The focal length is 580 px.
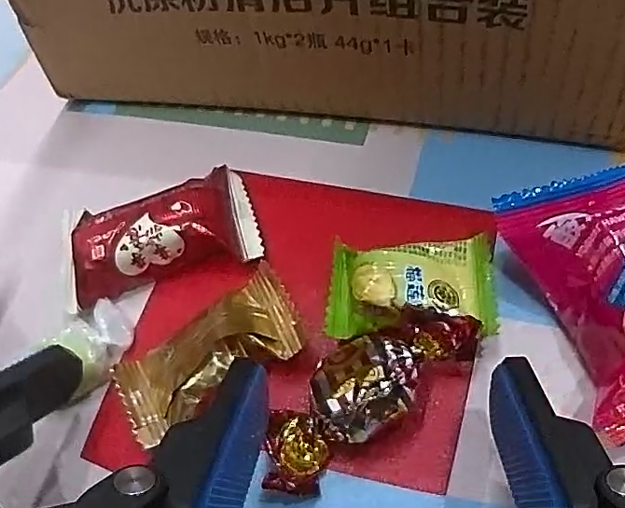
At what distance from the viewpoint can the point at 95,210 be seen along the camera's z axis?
0.193 m

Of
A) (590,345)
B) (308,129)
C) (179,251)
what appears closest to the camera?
(590,345)

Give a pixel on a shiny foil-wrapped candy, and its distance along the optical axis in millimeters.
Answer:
(370, 380), 127 millimeters

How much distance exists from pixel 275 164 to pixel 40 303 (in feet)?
0.303

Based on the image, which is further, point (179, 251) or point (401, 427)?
point (179, 251)

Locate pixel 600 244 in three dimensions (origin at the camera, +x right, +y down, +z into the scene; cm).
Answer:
(6.7, -0.2, 12.4)

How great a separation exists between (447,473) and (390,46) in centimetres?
11.8

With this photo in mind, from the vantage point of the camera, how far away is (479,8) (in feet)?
0.455

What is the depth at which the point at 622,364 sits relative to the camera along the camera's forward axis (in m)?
0.117

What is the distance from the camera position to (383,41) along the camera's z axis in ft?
0.520

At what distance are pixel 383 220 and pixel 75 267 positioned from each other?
9.5 cm

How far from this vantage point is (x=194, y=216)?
162 mm

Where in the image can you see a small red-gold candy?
[297, 451]

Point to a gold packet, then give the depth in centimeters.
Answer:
[203,357], 14.4 centimeters

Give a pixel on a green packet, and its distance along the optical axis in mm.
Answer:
(408, 287), 142 mm

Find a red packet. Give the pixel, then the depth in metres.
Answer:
[150,246], 0.160 metres

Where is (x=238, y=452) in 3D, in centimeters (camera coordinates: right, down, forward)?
(-1.4, 3.6, 9.9)

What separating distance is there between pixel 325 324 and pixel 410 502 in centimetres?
5.3

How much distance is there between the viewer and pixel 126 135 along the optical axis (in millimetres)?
212

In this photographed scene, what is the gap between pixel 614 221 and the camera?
0.123 meters

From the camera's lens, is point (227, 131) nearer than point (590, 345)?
No

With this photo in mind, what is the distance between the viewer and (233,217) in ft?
0.558
